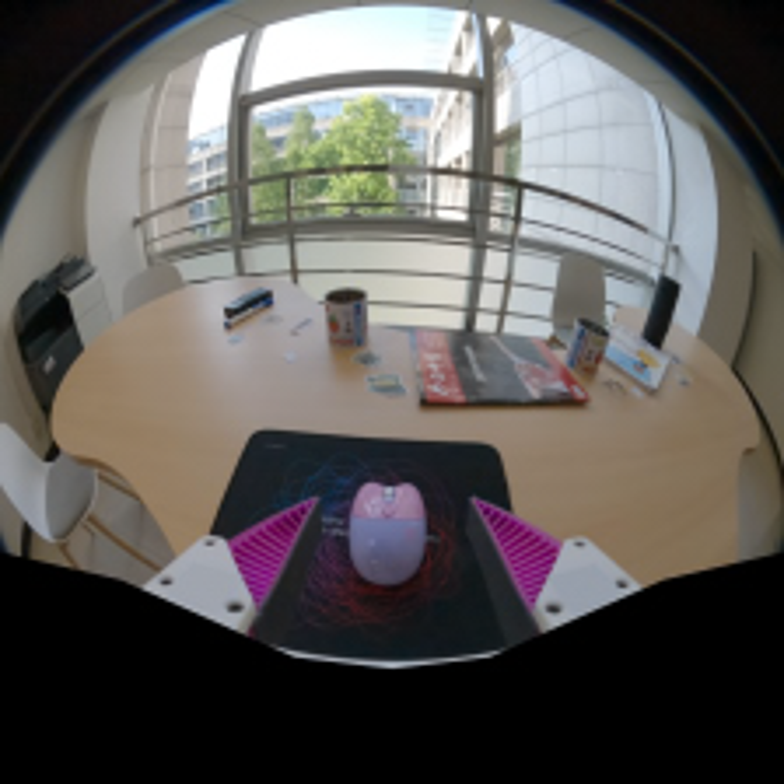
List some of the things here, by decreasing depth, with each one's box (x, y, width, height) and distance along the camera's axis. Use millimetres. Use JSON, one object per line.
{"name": "white chair", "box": [550, 252, 56, 94], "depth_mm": 1241}
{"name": "magazine", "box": [606, 326, 66, 66], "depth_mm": 562}
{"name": "sticker", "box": [354, 350, 28, 18], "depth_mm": 490}
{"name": "mug", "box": [326, 287, 42, 59], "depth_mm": 474}
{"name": "magazine", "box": [410, 329, 178, 77], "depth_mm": 464}
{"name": "mug", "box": [567, 318, 42, 56], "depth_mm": 444}
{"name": "sticker", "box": [368, 374, 38, 22], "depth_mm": 442}
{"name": "pink computer mouse", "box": [350, 483, 77, 101], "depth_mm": 226}
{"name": "black mouse pad", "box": [210, 430, 301, 232], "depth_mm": 199}

